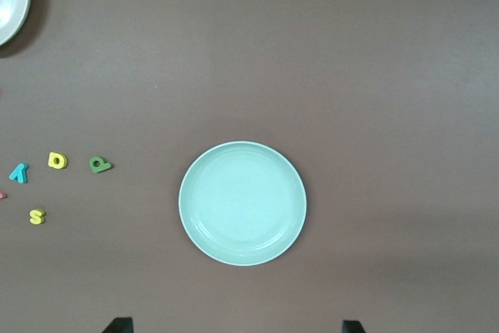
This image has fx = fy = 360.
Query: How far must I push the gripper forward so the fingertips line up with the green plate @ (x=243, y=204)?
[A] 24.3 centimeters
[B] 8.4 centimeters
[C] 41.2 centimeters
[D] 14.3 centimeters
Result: C
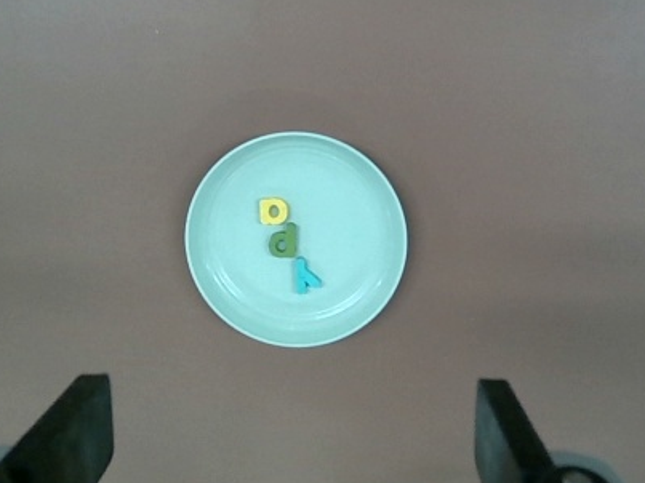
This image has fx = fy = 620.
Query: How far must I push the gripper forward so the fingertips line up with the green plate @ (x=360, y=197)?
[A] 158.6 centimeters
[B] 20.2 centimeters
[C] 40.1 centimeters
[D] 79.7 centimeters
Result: C
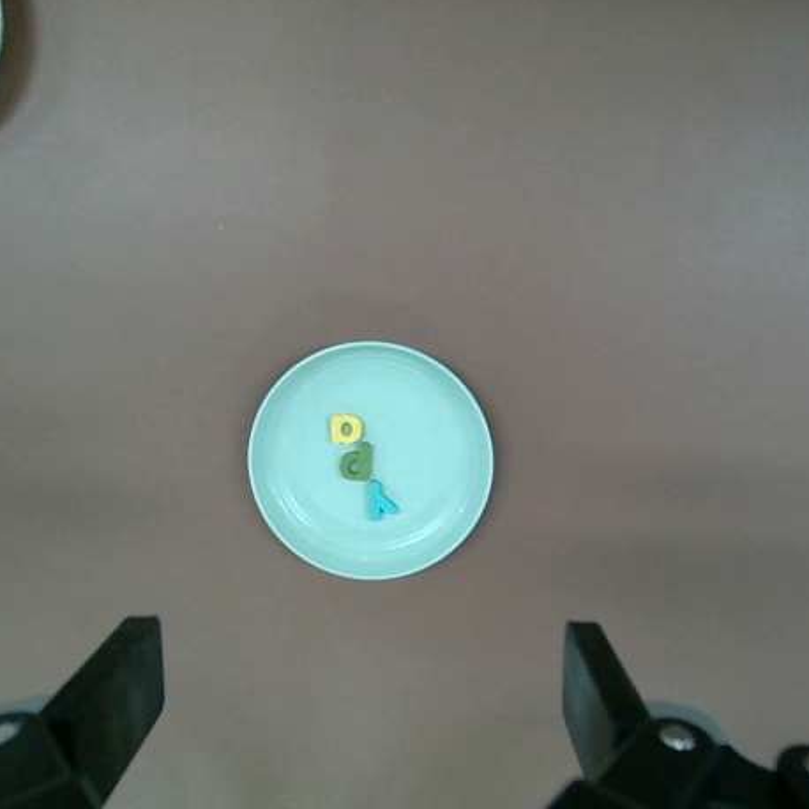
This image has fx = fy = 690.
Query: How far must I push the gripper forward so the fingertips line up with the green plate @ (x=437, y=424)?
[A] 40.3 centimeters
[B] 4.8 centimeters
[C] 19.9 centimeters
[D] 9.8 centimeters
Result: A
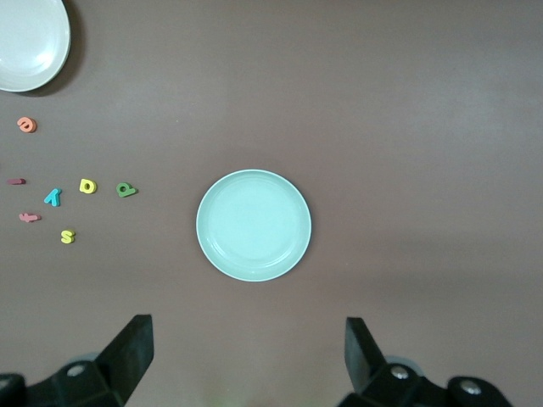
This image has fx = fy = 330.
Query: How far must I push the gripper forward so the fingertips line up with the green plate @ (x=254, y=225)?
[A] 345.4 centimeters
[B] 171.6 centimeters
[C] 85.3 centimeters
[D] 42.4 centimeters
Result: D
